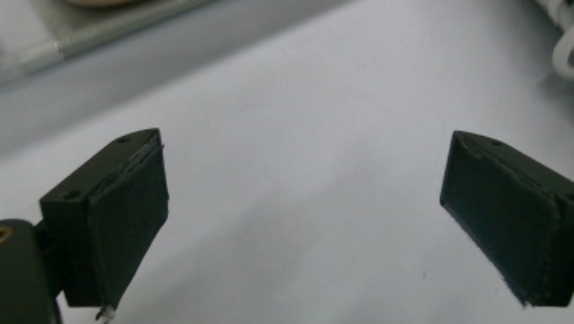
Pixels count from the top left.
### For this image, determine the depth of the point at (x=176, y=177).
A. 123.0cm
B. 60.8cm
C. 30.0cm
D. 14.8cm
D

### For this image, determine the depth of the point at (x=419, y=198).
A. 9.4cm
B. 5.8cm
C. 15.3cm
C

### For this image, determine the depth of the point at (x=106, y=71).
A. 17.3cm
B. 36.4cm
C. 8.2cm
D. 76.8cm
A

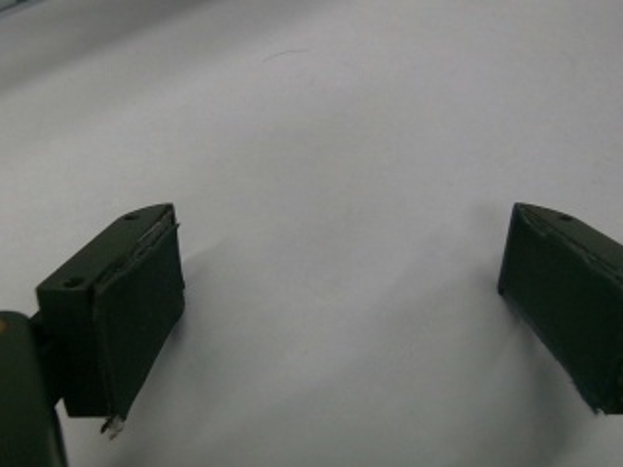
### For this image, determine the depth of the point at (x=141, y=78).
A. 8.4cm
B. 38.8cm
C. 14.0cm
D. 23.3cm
C

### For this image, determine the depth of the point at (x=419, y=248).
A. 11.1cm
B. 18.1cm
A

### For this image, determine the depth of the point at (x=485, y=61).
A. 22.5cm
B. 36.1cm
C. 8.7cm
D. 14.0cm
D

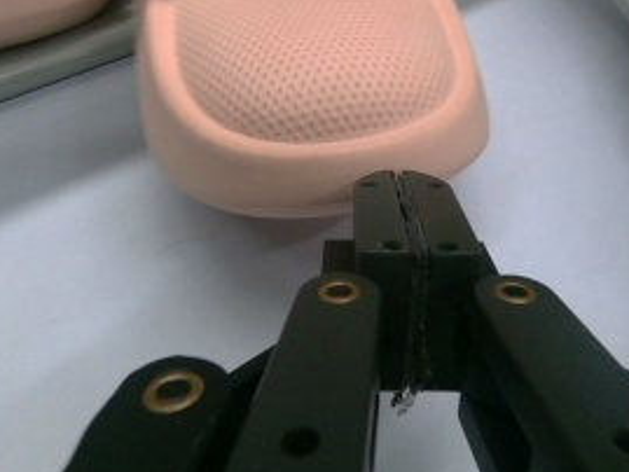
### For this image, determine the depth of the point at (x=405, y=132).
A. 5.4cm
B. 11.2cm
B

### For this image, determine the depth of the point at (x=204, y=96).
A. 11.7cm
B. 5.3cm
A

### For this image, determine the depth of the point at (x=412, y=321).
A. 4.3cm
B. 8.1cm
B

